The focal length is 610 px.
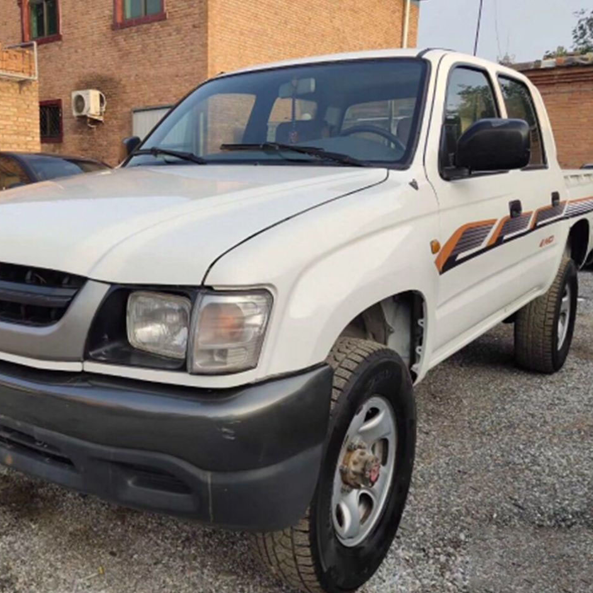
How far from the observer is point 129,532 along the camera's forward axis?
2342 millimetres

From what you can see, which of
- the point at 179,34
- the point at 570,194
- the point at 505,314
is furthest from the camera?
the point at 179,34

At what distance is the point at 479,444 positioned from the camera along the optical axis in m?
3.14

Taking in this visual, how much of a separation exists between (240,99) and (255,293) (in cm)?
189

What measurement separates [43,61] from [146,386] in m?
16.4

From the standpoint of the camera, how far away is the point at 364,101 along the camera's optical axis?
2.75 m

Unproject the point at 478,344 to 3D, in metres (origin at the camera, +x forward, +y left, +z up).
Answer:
(4.96, -1.48, -0.39)

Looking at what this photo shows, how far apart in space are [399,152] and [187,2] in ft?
37.4

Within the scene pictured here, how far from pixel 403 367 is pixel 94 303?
105cm

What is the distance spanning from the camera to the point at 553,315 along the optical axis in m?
3.91

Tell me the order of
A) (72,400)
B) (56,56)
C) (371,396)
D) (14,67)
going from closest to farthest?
(72,400), (371,396), (14,67), (56,56)

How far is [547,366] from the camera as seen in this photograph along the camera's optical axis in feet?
13.4

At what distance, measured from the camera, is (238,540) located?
2.30m

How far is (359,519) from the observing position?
79.4 inches

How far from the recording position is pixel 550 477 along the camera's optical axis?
2.80 metres

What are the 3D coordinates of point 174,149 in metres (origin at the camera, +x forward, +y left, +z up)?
(3.05, 0.61, 0.74)

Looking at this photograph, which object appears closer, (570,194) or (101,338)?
(101,338)

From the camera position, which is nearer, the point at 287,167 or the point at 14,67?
the point at 287,167

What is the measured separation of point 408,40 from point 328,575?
1745 cm

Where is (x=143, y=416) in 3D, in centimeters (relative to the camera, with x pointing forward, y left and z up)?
(150, 38, -30)

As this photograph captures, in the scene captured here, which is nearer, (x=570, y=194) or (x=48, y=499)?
(x=48, y=499)

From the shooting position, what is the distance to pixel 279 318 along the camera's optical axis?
5.13 ft

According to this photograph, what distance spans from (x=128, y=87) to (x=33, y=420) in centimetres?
1354
